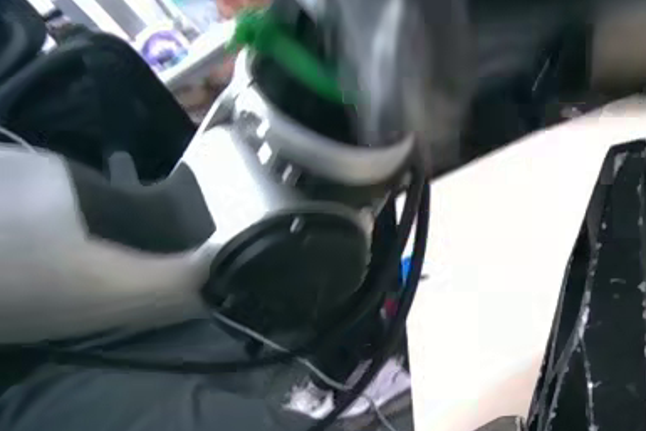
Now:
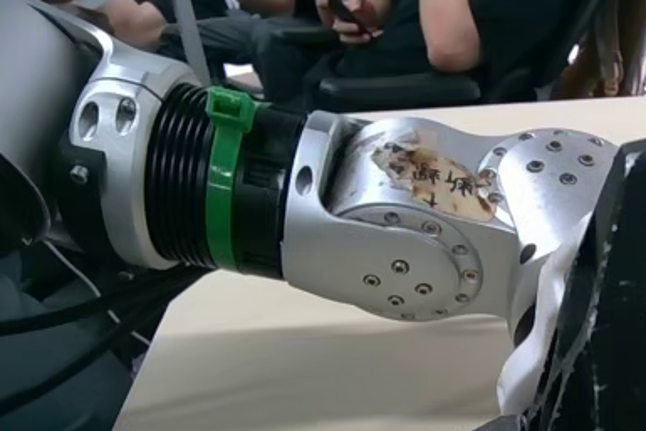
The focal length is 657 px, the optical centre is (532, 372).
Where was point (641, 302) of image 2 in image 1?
on the gripper
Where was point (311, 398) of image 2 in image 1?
out of view
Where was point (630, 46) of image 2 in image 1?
out of view
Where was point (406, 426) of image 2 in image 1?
out of view
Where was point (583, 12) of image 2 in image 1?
out of view
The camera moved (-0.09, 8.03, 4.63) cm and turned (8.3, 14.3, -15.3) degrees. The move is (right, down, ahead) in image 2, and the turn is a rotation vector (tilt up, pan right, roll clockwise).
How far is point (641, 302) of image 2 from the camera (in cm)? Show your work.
In image 1: it moves with the camera, so can't triangulate
Estimated depth ≈ 7.0 cm
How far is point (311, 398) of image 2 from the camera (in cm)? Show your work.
In image 1: out of view, so can't triangulate
Estimated depth ≈ 25.6 cm
